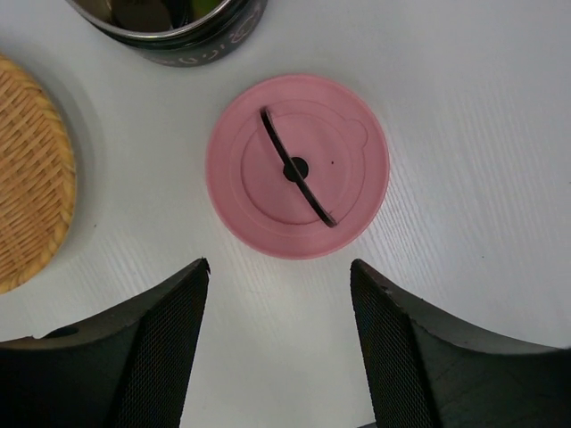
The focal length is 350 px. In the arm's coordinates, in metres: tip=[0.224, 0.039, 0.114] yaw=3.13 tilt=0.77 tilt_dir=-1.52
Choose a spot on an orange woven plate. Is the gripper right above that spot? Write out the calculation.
Orange woven plate: pixel (37, 155)
Spot straight below the gripper: (285, 233)
Offset right in the image ≈ -0.172 m
Offset up in the image ≈ 0.051 m
Image right, in the arm's axes = (cos(yaw), sin(yaw)) = (cos(3.13), sin(3.13)) = (-1.000, 0.012)
Image up, in the arm's axes = (-sin(yaw), cos(yaw)) = (-0.012, -1.000)
Move = offset right × image right + offset up × image up = -0.172 × (-1.000, 0.012) + 0.051 × (-0.012, -1.000) = (0.171, -0.053) m
New position = tip + move = (0.224, 0.039) + (0.171, -0.053) = (0.395, -0.014) m
Distance to move = √(0.171² + (-0.053)²) = 0.179 m
Lined up (within 0.02 m)? 0.179 ≥ 0.02, so no
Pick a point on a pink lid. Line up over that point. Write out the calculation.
Pink lid: pixel (326, 128)
Spot straight below the gripper: (285, 233)
Offset right in the image ≈ 0.026 m
Offset up in the image ≈ 0.070 m
Image right, in the arm's axes = (cos(yaw), sin(yaw)) = (cos(3.13), sin(3.13)) = (-1.000, 0.012)
Image up, in the arm's axes = (-sin(yaw), cos(yaw)) = (-0.012, -1.000)
Move = offset right × image right + offset up × image up = 0.026 × (-1.000, 0.012) + 0.070 × (-0.012, -1.000) = (-0.027, -0.070) m
New position = tip + move = (0.224, 0.039) + (-0.027, -0.070) = (0.197, -0.031) m
Distance to move = √((-0.027)² + (-0.070)²) = 0.075 m
Already lined up (within 0.02 m)? 0.075 ≥ 0.02, so no
